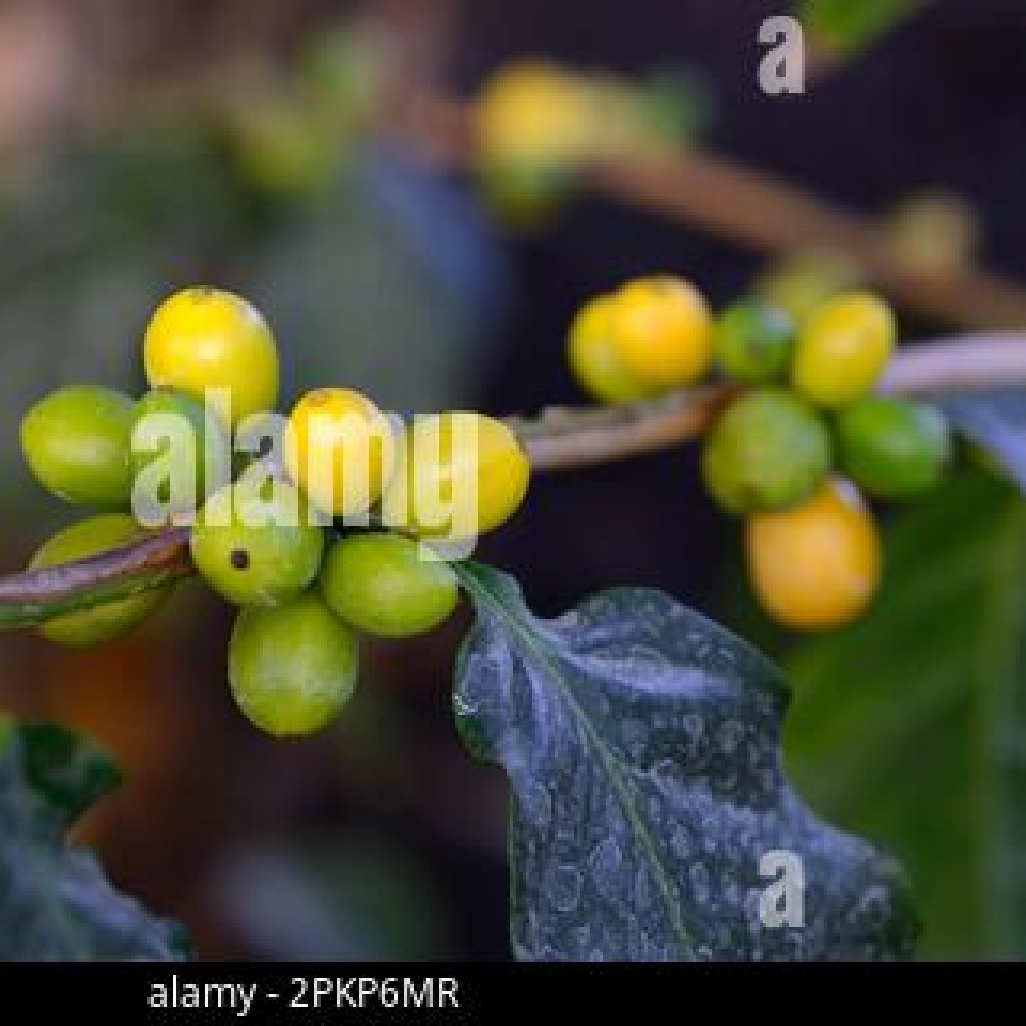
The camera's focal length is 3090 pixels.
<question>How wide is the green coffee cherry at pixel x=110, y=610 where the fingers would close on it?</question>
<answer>0.011 m.</answer>
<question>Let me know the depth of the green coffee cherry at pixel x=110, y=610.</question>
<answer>0.279 m.</answer>
